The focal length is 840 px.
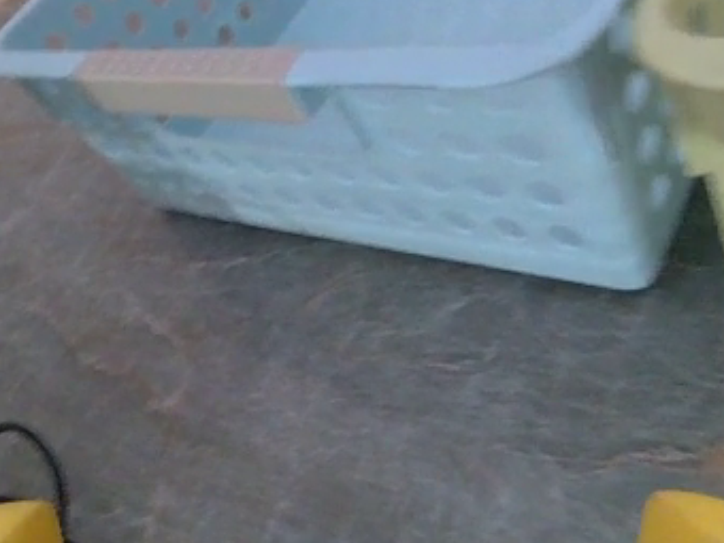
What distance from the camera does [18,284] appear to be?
0.323 m

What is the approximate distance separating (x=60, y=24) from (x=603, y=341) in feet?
0.665

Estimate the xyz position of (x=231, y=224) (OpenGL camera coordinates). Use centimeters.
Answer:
(-4.6, 1.7, -28.9)

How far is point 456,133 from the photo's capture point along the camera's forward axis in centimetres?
17.1

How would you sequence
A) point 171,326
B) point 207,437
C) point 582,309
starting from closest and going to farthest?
point 582,309 → point 207,437 → point 171,326

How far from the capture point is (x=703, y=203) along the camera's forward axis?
212 millimetres

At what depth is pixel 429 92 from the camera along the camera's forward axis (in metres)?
0.160

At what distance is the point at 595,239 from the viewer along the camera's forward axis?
0.186m

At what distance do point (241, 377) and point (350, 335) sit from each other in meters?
0.035

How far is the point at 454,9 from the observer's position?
1.009 ft

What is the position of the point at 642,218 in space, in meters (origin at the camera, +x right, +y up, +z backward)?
(0.061, 0.012, -0.182)

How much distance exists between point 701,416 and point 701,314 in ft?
0.086

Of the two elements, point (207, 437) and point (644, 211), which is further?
point (207, 437)

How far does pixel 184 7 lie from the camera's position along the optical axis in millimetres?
312

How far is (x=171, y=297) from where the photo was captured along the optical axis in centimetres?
27.8

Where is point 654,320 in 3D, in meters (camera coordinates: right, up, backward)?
(0.069, -0.011, -0.198)

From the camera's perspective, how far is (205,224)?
0.970ft

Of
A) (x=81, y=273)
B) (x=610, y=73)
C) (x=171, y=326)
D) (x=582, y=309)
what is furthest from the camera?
(x=81, y=273)

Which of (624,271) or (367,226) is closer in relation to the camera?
(624,271)

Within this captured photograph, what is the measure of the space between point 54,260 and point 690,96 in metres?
0.255

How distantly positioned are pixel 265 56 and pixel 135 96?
1.88 inches

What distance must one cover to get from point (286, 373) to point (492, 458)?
6.8 cm

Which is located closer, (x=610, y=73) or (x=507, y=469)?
(x=610, y=73)
